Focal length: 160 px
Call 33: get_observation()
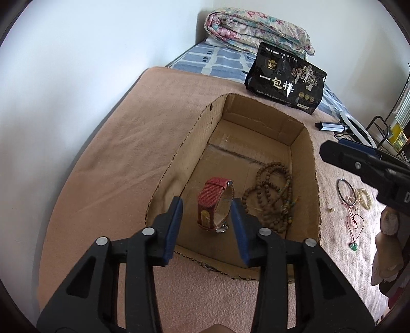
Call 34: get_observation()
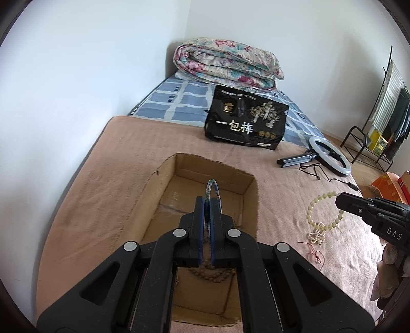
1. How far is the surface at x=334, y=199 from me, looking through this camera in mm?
363 millimetres
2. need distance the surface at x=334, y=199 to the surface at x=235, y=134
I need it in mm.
385 millimetres
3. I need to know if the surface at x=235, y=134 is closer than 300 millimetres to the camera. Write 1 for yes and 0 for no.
0
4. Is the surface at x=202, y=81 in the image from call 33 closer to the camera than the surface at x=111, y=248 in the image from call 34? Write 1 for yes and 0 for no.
0
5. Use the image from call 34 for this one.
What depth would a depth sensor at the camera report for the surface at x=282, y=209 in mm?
315 millimetres
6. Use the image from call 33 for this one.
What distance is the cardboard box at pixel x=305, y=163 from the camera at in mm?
213 millimetres
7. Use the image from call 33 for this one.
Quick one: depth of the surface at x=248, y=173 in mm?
234 millimetres
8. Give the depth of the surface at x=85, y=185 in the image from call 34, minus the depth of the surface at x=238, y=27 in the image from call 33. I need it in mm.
-425 millimetres
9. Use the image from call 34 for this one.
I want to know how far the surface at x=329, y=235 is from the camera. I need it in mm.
267 millimetres
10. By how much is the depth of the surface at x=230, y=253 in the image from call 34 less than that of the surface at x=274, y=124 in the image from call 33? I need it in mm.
207 millimetres
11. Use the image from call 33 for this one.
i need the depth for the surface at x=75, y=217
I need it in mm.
152 millimetres
